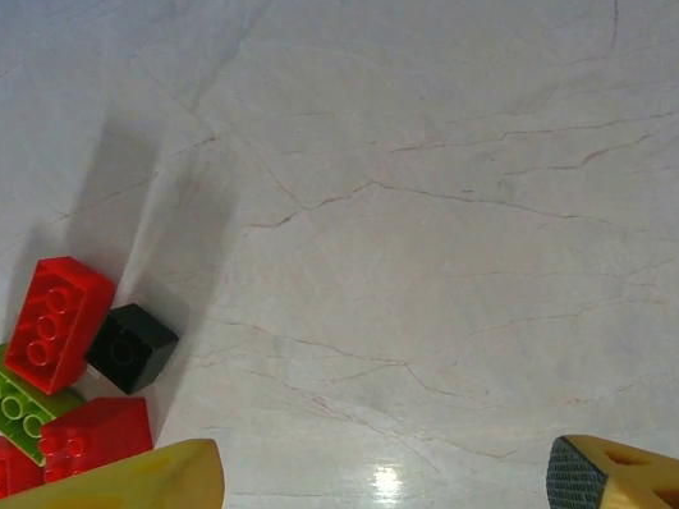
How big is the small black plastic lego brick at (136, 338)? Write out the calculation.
Physical size: about 3.6 cm
Endpoints: (107, 376), (153, 318)
Size in the image = sqrt((153 - 107)^2 + (376 - 318)^2) = 74 px
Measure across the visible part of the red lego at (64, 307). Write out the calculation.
Physical size: about 6.8 cm
Endpoints: (34, 384), (82, 264)
Size in the image = sqrt((82 - 34)^2 + (384 - 264)^2) = 129 px
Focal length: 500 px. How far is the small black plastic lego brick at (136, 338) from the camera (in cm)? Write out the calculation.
Depth = focal length * physical size / size in the image = 500 * 3.6 / 74 = 24.3 cm
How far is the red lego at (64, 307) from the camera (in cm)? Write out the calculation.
Depth = focal length * physical size / size in the image = 500 * 6.8 / 129 = 26.4 cm
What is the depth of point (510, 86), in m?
0.212
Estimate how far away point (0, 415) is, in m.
0.274
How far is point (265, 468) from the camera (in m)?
0.264
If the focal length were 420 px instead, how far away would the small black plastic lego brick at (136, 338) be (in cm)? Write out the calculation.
Depth = focal length * physical size / size in the image = 420 * 3.6 / 74 = 20.4 cm
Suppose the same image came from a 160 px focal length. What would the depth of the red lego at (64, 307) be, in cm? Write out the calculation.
Depth = focal length * physical size / size in the image = 160 * 6.8 / 129 = 8.4 cm
